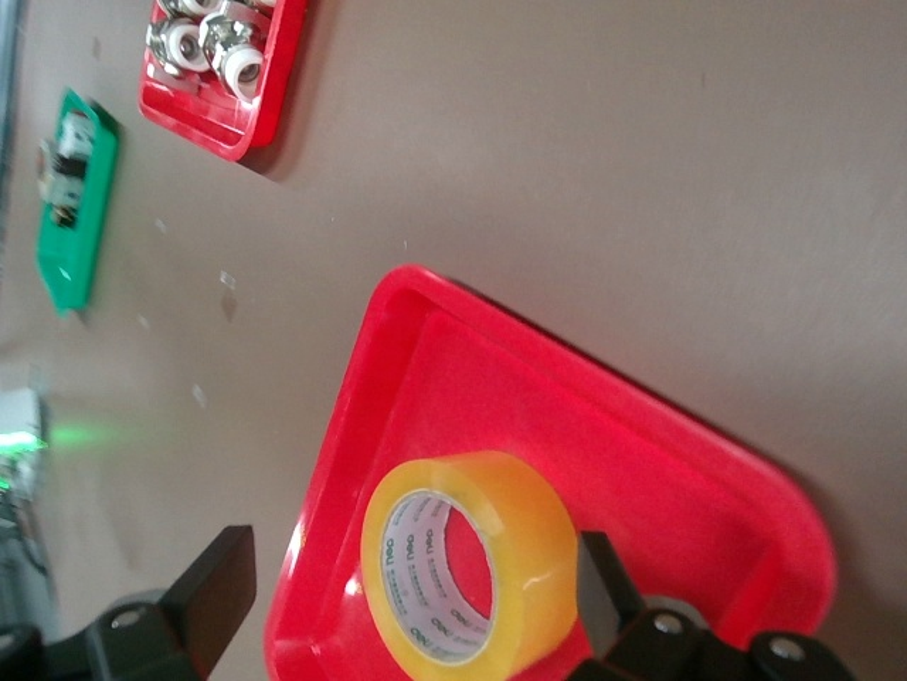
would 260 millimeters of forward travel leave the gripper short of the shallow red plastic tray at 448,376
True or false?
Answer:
false
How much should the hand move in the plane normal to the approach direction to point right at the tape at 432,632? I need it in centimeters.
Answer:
0.1 left / 10.6 down
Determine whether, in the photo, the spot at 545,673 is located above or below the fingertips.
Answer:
below
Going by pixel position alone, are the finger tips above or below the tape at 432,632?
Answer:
above
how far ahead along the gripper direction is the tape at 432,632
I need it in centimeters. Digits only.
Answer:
11.1
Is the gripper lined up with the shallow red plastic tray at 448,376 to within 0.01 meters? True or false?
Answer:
false
